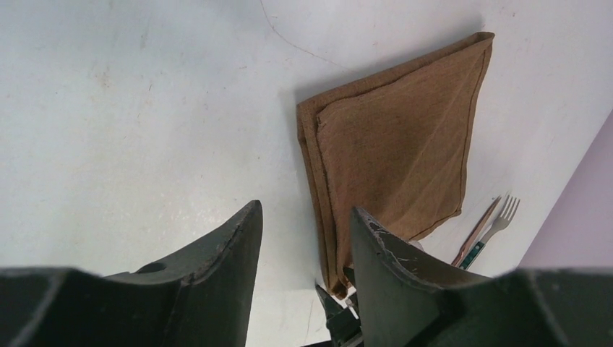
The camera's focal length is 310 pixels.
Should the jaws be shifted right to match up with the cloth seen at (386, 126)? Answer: Yep
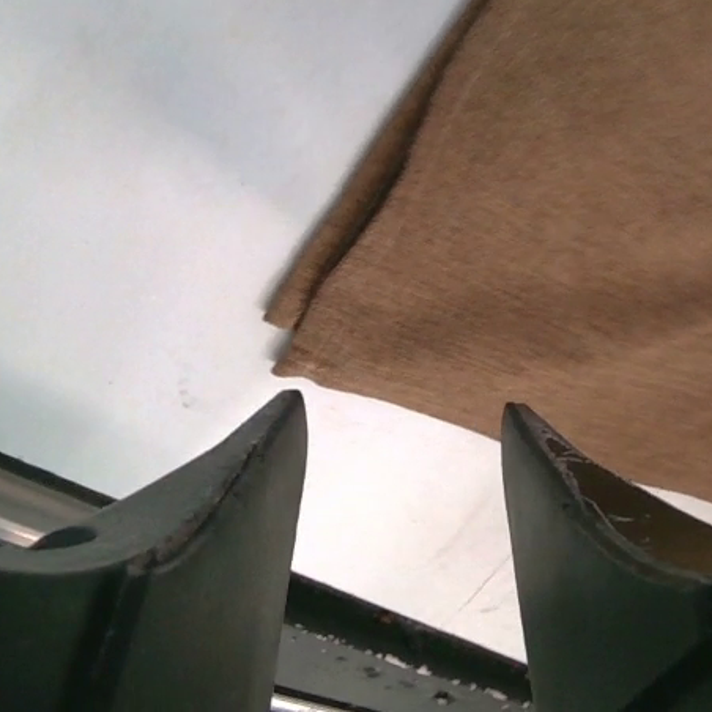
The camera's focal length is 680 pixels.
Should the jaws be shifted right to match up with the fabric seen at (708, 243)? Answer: Yep
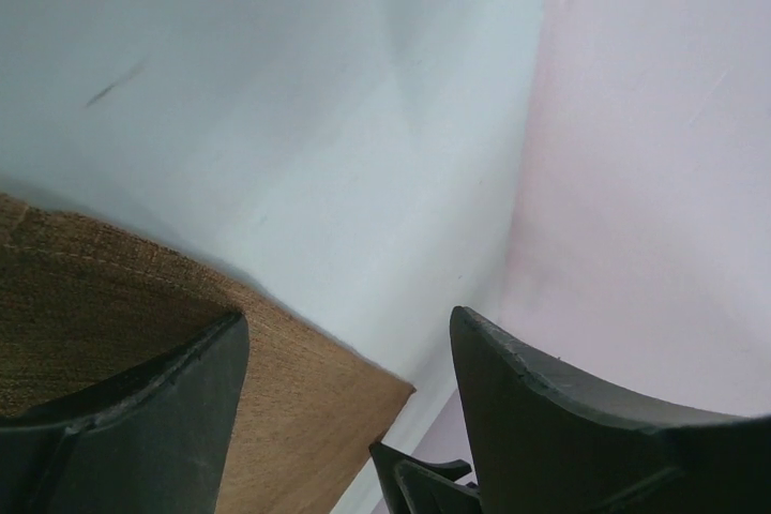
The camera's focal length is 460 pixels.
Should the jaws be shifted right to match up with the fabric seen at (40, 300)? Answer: Nope
